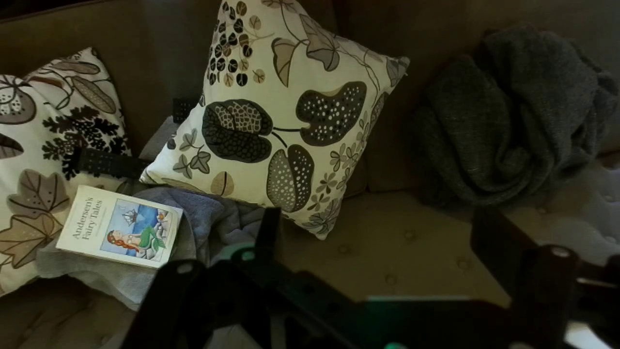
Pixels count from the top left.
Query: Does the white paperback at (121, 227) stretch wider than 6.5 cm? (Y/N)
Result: Y
